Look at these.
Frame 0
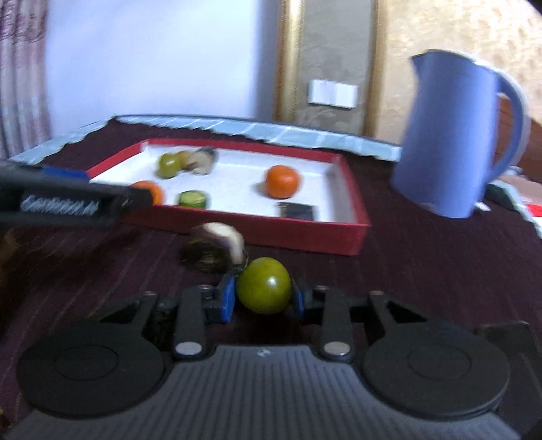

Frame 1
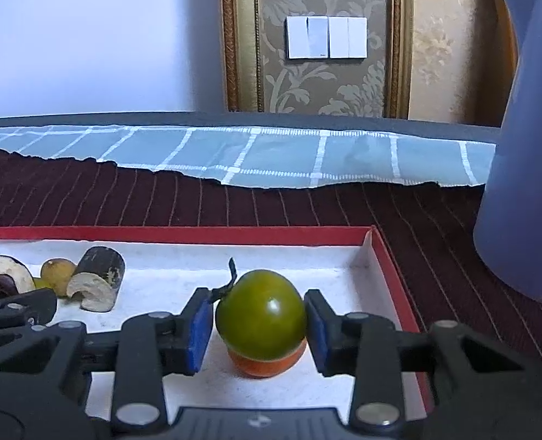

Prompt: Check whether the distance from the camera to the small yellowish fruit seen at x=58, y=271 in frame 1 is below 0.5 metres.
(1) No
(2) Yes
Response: (2)

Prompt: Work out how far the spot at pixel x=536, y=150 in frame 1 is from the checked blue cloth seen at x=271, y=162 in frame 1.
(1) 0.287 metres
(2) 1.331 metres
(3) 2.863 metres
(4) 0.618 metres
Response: (1)

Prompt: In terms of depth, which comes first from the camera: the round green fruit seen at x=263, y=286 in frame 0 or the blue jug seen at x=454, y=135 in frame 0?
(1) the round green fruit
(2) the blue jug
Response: (1)

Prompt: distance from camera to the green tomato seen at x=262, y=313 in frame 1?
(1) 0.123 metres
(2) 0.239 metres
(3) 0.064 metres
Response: (1)

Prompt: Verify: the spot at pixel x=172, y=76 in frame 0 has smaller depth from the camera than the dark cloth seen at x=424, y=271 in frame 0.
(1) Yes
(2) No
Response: (2)

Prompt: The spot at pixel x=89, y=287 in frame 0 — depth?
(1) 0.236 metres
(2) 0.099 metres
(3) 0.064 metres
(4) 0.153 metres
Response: (4)

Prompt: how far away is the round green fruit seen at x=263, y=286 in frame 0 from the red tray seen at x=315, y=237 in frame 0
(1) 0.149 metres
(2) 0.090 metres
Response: (2)

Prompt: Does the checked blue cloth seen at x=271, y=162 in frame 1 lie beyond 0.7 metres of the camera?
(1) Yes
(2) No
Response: (2)

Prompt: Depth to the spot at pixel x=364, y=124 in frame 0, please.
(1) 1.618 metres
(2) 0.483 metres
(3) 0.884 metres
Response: (3)

